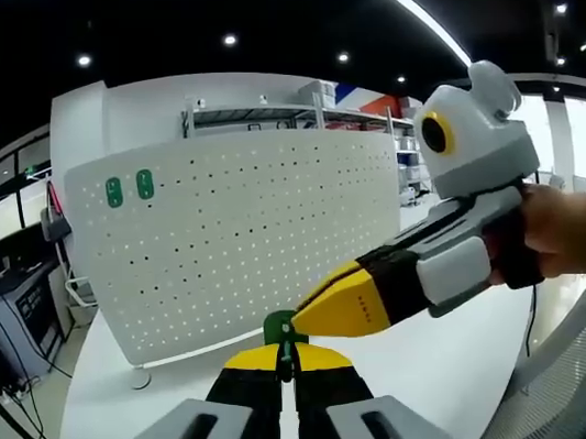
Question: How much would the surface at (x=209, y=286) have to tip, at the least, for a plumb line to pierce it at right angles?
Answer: 90 deg

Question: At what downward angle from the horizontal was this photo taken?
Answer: 12 deg

